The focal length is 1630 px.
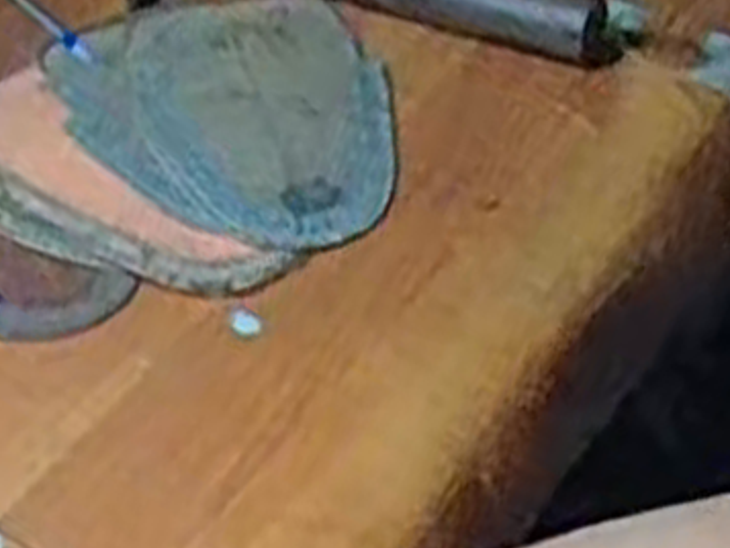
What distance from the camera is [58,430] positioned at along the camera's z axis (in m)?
0.504

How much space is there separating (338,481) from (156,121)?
18.7 cm

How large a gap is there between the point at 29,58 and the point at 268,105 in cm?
10.7

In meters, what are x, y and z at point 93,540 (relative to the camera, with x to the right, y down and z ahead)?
(-0.080, 0.078, 0.471)

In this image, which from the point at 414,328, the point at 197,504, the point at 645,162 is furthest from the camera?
the point at 645,162

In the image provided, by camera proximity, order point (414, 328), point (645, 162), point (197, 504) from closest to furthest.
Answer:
point (197, 504) < point (414, 328) < point (645, 162)

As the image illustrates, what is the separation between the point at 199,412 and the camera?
0.510m

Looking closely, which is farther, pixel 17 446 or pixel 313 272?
pixel 313 272

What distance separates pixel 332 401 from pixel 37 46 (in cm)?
23.1

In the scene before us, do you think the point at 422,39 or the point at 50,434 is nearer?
the point at 50,434

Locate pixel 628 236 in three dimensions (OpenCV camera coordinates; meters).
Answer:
(0.091, -0.013, 0.575)

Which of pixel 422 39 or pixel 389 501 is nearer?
pixel 389 501

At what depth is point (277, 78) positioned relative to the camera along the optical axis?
63.0 cm

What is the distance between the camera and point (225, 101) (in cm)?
61.6

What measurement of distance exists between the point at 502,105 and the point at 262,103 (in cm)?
8.9

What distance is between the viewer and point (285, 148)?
59.4cm

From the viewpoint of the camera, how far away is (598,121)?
605 mm

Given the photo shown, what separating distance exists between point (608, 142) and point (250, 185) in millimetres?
132

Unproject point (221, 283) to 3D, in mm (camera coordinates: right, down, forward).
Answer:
(-48, 3, 548)

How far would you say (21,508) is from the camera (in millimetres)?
482

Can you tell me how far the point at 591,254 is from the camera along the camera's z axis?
566mm

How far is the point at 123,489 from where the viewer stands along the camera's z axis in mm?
487
